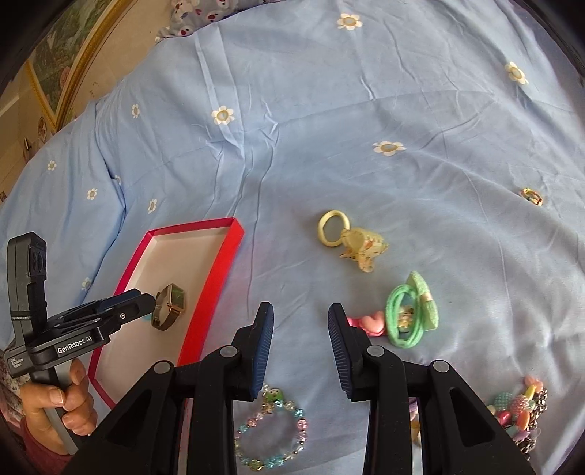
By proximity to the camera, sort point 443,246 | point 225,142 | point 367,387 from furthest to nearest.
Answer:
point 225,142 → point 443,246 → point 367,387

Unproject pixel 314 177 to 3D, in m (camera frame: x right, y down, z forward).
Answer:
(0.023, -0.099, 0.292)

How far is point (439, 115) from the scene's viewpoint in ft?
0.823

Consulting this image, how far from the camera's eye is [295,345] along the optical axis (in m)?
0.174

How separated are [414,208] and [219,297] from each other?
228mm

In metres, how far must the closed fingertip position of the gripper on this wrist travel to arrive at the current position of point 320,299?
0.069

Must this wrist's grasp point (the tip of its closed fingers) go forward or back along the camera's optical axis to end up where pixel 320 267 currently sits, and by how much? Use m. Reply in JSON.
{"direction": "forward", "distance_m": 0.089}

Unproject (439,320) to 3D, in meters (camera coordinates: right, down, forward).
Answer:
(0.106, 0.052, 0.138)

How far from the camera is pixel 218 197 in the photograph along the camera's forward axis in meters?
0.416

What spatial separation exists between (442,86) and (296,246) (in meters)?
0.362

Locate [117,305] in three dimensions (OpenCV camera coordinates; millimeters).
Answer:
(-152, 46, 141)

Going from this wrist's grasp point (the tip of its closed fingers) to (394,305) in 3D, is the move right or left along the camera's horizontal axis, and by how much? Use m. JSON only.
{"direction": "right", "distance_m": 0.069}

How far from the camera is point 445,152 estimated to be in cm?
23.0

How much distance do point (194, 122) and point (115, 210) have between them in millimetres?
471

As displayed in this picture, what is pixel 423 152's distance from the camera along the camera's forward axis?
24.4 cm

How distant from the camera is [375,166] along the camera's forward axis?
0.263 meters

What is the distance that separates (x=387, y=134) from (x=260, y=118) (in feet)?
0.794

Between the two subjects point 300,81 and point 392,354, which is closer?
point 392,354

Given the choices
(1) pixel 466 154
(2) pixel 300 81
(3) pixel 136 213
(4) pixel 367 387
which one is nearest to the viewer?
(4) pixel 367 387

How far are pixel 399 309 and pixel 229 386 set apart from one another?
0.131 m

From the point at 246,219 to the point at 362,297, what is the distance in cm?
21.4

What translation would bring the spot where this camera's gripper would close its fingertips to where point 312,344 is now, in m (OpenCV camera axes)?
(0.011, 0.039, 0.041)

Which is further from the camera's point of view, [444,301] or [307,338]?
[307,338]

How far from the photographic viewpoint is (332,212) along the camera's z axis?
23.9 cm

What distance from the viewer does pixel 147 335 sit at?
0.237 m

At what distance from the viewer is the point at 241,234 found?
28.2 cm

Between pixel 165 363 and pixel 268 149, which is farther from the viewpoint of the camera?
pixel 268 149
